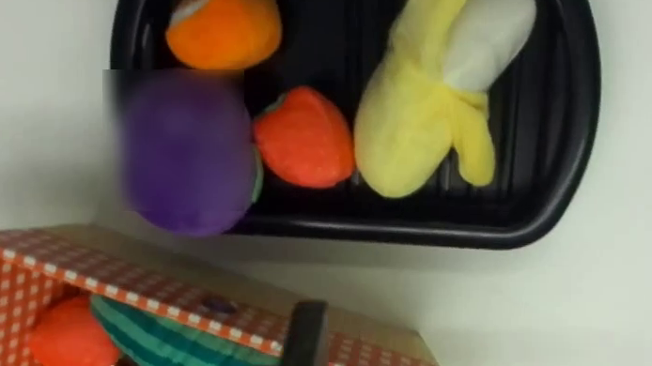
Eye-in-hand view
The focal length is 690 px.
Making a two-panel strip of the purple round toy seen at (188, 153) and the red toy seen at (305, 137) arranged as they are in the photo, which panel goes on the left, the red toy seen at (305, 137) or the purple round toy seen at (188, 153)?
the purple round toy
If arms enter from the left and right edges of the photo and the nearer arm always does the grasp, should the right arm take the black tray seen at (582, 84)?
yes
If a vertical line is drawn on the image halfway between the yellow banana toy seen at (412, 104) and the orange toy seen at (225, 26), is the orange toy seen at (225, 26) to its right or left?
left
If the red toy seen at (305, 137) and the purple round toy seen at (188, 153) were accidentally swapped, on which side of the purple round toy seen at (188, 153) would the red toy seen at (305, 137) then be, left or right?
left
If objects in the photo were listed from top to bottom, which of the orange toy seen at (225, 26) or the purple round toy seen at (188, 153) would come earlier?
the orange toy
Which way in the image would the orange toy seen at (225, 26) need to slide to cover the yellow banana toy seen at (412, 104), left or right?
right
